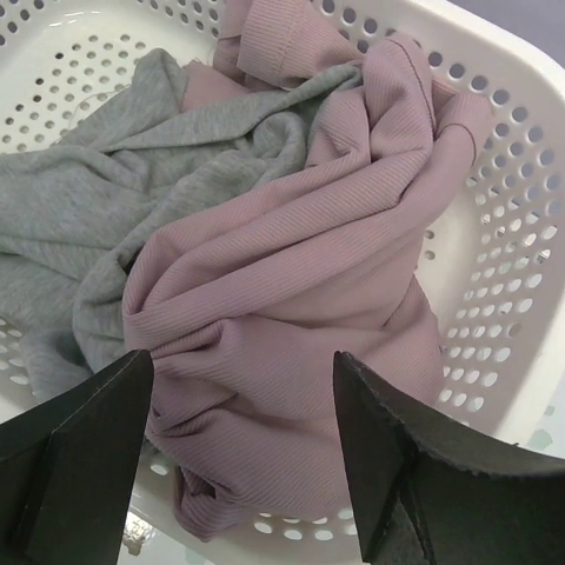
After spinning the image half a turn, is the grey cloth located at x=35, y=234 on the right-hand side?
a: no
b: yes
b
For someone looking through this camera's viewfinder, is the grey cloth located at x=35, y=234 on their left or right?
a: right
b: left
b
